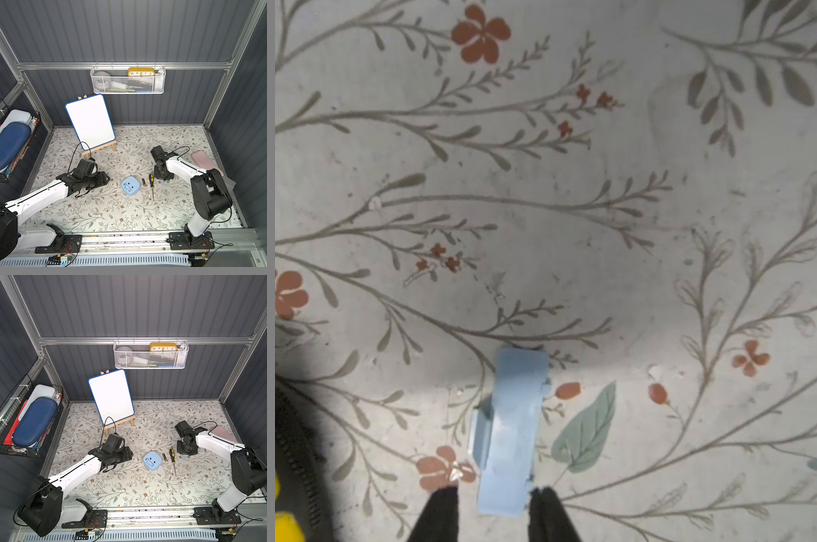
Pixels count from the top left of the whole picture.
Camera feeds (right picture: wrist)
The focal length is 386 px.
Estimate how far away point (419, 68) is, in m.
0.107
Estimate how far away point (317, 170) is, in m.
0.111
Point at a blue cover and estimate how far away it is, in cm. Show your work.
Position in the image: (509, 435)
Endpoints: (492, 514), (518, 348)
Size in the image = sqrt((518 - 492)^2 + (514 - 348)^2) = 168 px
Actual size ≈ 5.9 cm
Depth = focal length * actual size / size in the image = 386 * 5.9 / 168 = 13.6 cm
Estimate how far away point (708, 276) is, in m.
0.125
